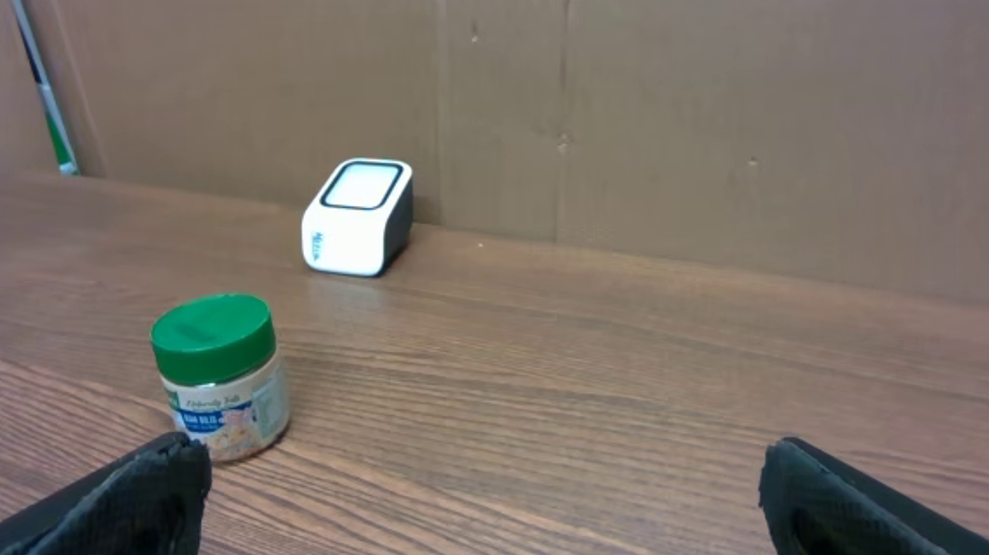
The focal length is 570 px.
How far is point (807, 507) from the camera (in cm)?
8.2
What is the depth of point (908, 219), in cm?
52.2
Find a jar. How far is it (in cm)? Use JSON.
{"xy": [214, 340], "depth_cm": 31.3}
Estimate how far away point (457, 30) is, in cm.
60.4
